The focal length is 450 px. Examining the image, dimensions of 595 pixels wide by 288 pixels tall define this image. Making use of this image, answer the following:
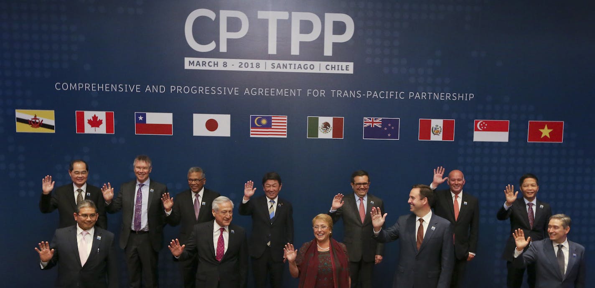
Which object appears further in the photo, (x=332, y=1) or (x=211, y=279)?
(x=332, y=1)

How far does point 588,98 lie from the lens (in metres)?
6.44

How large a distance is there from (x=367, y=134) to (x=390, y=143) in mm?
360

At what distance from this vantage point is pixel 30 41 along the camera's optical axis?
6.01 metres

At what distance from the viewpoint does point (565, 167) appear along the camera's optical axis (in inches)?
257

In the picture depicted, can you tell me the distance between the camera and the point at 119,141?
618 cm

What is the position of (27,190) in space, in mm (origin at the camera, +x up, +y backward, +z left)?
(-647, -6176, 3736)

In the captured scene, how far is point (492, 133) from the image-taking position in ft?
21.0

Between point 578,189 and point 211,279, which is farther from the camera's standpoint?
point 578,189

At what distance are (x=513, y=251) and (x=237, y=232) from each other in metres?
3.33

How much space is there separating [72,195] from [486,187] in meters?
5.55

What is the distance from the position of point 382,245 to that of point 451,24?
127 inches

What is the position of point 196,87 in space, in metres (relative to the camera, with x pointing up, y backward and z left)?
(0.78, -6.17, 1.40)

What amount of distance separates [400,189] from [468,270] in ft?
5.22

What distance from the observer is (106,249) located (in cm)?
438

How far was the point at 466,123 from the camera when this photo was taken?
6.38 m

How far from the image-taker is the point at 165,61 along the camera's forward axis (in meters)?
6.12

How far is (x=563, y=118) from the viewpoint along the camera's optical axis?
6.45 meters

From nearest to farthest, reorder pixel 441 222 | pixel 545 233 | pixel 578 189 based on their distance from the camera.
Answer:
pixel 441 222
pixel 545 233
pixel 578 189

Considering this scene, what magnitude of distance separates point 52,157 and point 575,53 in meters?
7.52

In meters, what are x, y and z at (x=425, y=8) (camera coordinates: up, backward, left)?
(1.90, -6.24, -1.79)

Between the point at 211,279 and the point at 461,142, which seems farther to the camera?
the point at 461,142

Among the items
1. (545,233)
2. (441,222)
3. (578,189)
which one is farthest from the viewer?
(578,189)
